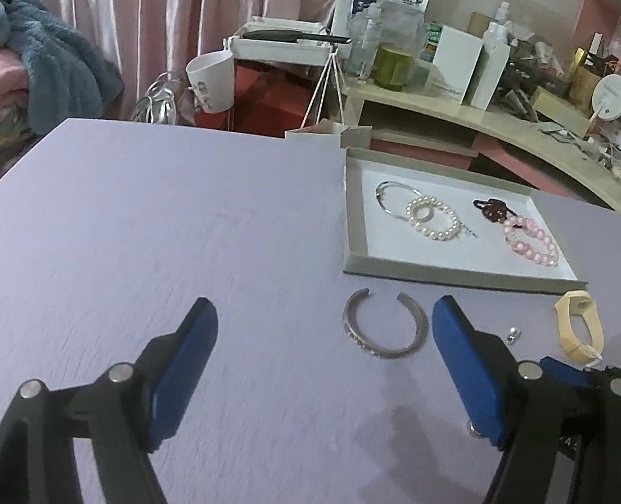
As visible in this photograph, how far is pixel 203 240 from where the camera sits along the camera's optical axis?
12.34 inches

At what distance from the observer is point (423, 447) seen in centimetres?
20.6

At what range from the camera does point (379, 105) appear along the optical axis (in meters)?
0.817

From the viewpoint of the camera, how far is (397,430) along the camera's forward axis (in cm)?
21.5

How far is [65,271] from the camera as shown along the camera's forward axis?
0.844 ft

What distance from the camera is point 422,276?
30.6 centimetres

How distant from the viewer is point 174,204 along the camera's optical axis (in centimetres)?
34.1

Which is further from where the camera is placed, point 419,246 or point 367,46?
point 367,46

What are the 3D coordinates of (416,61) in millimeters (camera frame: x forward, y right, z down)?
(714, 254, -455)

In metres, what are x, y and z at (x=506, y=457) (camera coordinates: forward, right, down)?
(0.053, 0.038, 0.043)

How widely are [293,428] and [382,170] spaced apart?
1.103 ft

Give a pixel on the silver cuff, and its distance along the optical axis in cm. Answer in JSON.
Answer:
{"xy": [378, 350], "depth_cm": 25.6}

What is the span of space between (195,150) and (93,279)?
0.743ft

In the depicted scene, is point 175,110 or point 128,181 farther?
point 175,110

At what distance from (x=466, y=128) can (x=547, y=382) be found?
3.093 feet

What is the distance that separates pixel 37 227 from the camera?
0.282 metres

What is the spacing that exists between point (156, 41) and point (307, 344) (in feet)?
3.409

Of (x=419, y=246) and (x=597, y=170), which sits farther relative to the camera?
(x=597, y=170)
